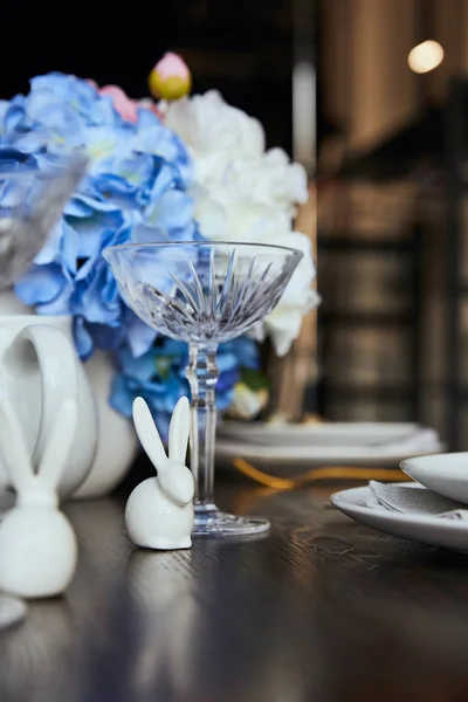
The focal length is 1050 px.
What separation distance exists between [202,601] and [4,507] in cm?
23

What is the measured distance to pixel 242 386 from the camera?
1089 mm

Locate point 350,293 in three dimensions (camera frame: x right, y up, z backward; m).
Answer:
(0.56, 0.28, -5.07)

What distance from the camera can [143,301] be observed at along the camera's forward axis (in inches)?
26.6

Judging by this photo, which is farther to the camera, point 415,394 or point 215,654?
point 415,394

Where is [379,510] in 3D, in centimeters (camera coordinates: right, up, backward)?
(8, -8, -55)

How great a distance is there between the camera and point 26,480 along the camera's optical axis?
0.47 m

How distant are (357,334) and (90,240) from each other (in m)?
4.38

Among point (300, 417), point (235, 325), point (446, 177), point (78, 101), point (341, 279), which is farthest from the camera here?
point (341, 279)

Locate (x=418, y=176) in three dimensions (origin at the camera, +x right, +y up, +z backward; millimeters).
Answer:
(847, 804, -4836)

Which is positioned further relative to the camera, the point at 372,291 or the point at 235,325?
the point at 372,291

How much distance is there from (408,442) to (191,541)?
21.8 inches

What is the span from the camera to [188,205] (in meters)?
0.82

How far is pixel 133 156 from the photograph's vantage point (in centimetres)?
82

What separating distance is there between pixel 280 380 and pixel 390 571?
73 cm

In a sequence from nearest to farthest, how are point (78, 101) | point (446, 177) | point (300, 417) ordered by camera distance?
1. point (78, 101)
2. point (300, 417)
3. point (446, 177)

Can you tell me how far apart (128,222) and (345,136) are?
527 cm

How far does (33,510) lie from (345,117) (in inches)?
223

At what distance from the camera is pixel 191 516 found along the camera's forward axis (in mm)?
611

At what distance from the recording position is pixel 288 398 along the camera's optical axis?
1.31 m

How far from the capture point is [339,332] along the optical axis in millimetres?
5207

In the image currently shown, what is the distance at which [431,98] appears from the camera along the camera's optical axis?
477 centimetres
